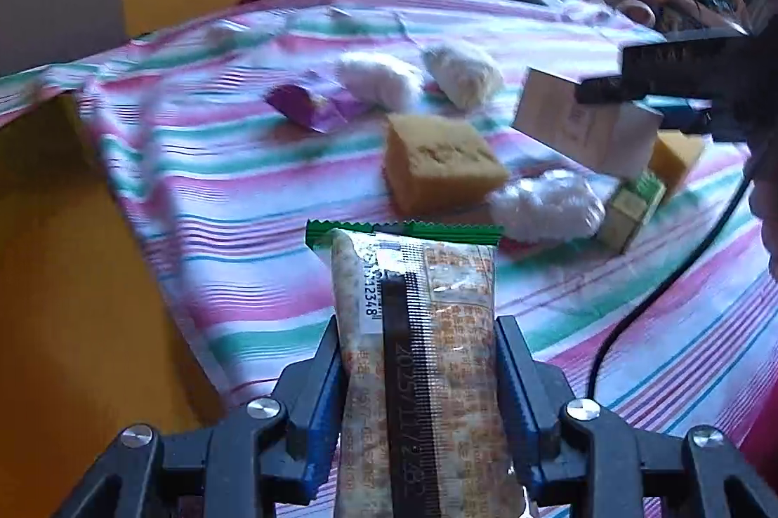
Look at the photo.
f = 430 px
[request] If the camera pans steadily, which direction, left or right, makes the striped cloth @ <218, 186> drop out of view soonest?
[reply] right
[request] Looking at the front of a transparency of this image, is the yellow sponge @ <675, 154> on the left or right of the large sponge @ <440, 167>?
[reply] right
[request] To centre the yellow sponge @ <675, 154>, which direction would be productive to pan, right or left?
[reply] right
